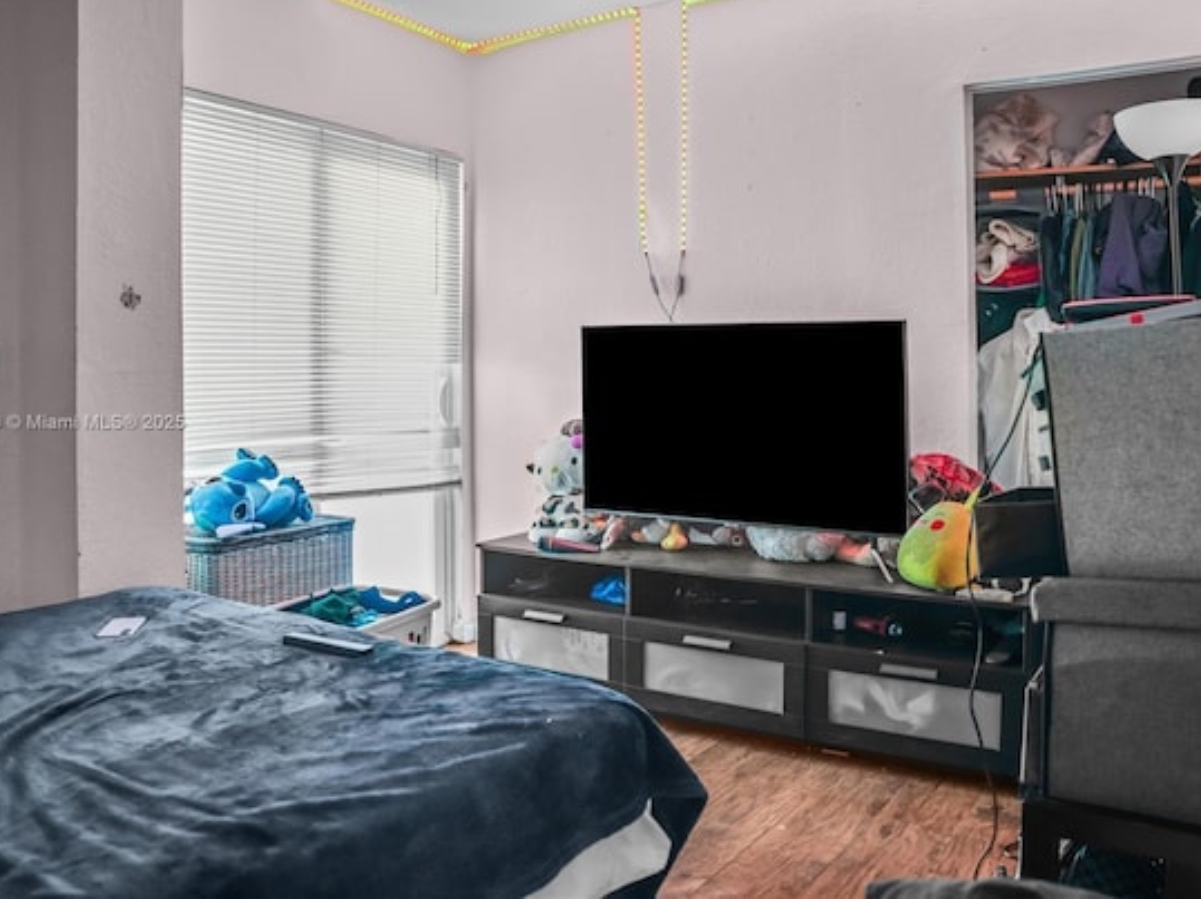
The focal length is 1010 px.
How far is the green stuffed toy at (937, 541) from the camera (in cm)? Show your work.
Endpoints: (939, 501), (939, 592)
True size ≈ 26.0 cm
Size in the image = 592 - 501 = 91 px
Depth = focal length × true size / size in the image = 1010 × 26.0 / 91 = 288.6 cm
